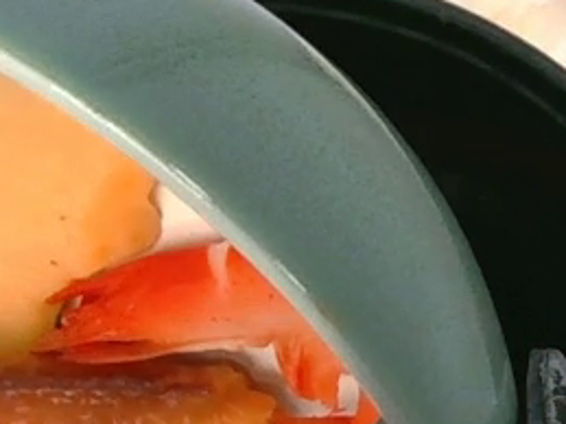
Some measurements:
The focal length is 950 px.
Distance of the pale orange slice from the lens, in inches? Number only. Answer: 6.6
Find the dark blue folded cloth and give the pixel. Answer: Dark blue folded cloth not visible.
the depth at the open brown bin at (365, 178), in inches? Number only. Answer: Can't see any open brown bin.
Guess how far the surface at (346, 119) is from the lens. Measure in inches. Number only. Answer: 4.2
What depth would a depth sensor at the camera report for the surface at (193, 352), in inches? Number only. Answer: 6.8
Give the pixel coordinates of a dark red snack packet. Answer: No dark red snack packet in this image.
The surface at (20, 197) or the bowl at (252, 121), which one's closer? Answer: bowl at (252, 121)
